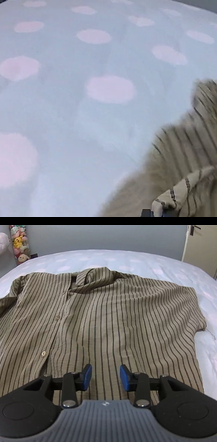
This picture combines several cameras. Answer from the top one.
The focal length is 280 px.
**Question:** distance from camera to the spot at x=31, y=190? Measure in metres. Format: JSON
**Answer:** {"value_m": 0.235}

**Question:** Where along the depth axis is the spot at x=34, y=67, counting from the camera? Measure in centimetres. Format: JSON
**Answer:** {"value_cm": 41.0}

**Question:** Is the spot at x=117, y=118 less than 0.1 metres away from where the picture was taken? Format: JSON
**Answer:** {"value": false}

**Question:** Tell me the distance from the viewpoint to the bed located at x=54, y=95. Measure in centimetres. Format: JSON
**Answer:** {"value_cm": 35.5}

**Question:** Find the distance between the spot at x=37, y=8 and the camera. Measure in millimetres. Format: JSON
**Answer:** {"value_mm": 652}

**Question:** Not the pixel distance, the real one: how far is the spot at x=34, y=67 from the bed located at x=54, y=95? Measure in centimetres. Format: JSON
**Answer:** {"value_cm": 8.4}

